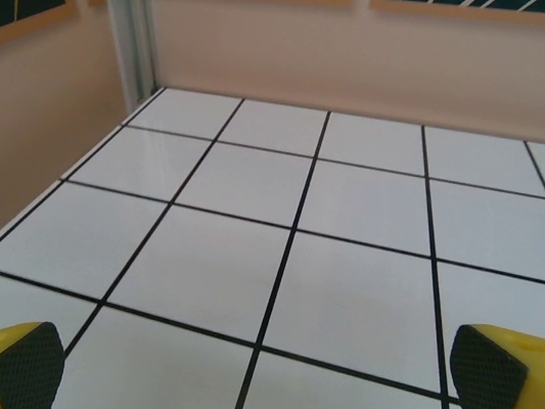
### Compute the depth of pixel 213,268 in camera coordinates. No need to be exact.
27 centimetres.

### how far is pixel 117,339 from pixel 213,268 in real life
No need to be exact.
7 centimetres.

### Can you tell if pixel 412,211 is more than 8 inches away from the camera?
Yes.

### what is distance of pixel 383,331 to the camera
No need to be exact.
24 centimetres.

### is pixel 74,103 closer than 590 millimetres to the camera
Yes.

